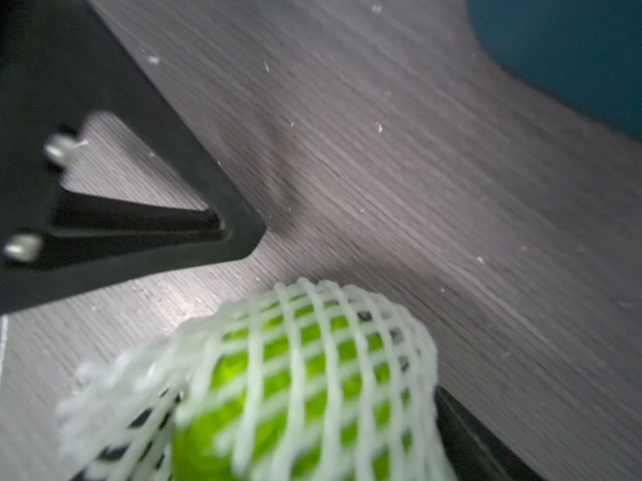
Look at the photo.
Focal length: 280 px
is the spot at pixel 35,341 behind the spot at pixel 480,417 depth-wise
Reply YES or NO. YES.
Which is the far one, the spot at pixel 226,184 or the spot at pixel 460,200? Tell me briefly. The spot at pixel 460,200.
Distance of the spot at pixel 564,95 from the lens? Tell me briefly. I'd estimate 11.4 centimeters.
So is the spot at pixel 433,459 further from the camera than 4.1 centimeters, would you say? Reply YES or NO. YES.
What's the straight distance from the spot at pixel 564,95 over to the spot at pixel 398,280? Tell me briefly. Around 9.3 centimeters, point to point.
